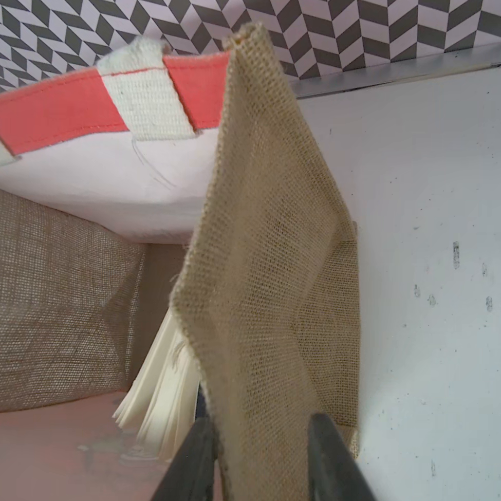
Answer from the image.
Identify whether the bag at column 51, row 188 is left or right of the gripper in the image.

left

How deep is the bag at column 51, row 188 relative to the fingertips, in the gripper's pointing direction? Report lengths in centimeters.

17.0 centimeters

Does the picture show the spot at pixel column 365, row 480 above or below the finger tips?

below

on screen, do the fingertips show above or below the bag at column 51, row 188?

below

